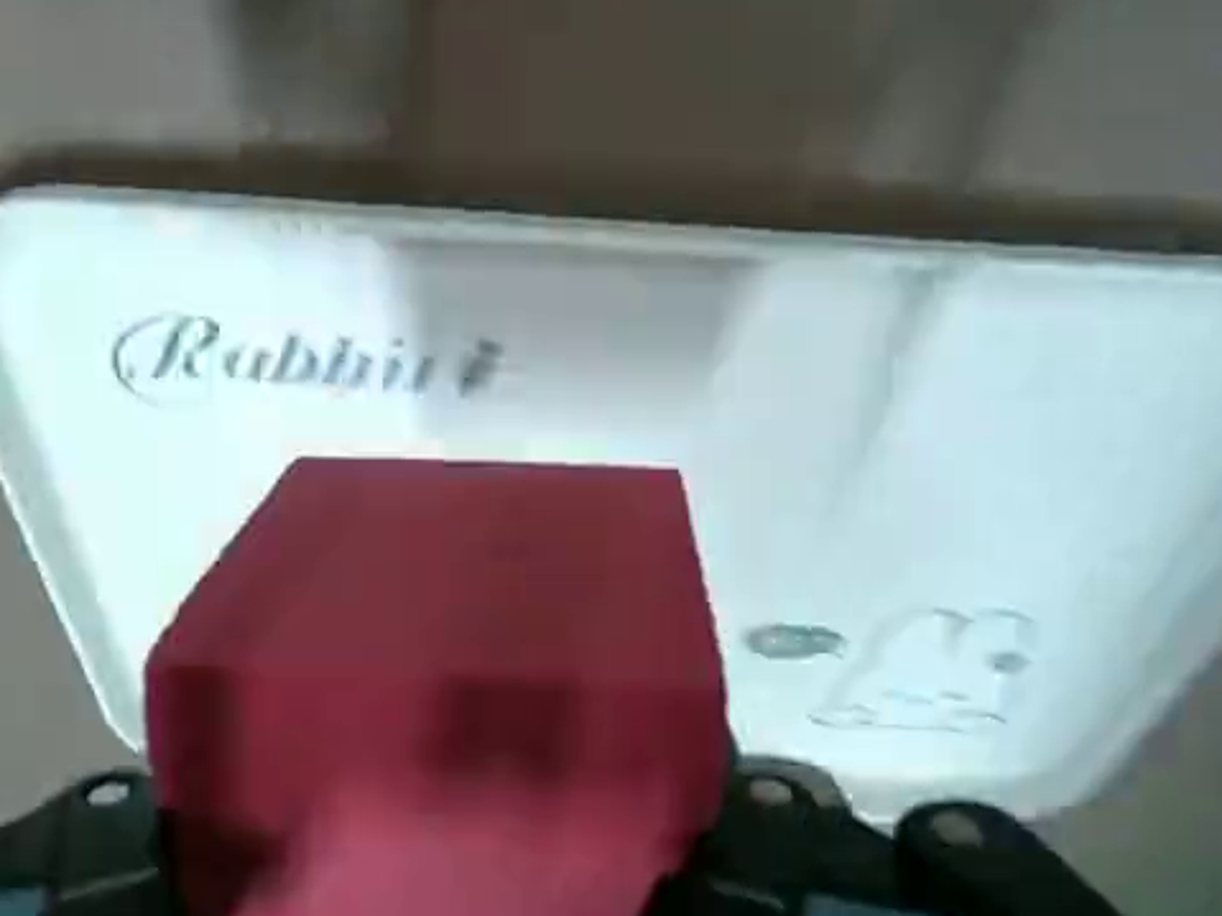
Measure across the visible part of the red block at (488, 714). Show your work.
Actual span: about 6.9 cm
Endpoints: (149, 714), (723, 714)
Span in pixels = 723 - 149 = 574 px
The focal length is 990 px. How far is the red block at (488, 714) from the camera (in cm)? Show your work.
Distance from the camera = focal length * actual span / span in pixels = 990 * 6.9 / 574 = 11.9 cm
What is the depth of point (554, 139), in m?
0.180
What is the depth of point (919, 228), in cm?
19.0
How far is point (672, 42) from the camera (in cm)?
16.8
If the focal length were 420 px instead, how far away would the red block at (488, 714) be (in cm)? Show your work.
Distance from the camera = focal length * actual span / span in pixels = 420 * 6.9 / 574 = 5.0 cm
